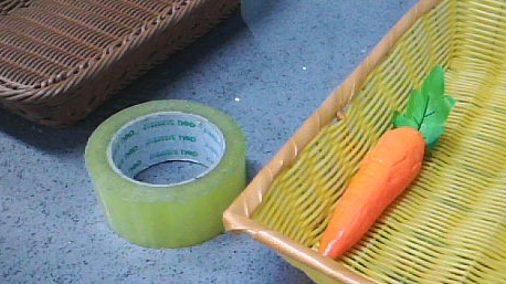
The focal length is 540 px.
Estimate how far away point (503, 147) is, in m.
0.464
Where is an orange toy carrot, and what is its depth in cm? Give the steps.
Position in the image: (390, 167)
Edges: (369, 151), (411, 181)
Apparent size = sqrt((411 - 369)^2 + (181 - 151)^2) = 52 px
Physical size: about 3.8 cm
Distance from the camera = focal length * physical size / apparent size = 540 * 3.8 / 52 = 39.5 cm
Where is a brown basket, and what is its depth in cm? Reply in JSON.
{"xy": [44, 40], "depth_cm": 53.5}
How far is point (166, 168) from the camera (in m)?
0.444
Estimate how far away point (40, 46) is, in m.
0.526
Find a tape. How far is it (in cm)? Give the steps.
Position in the image: (169, 214)
Edges: (90, 176), (245, 171)
Apparent size = sqrt((245 - 90)^2 + (176 - 171)^2) = 155 px
Physical size: about 10.3 cm
Distance from the camera = focal length * physical size / apparent size = 540 * 10.3 / 155 = 35.9 cm
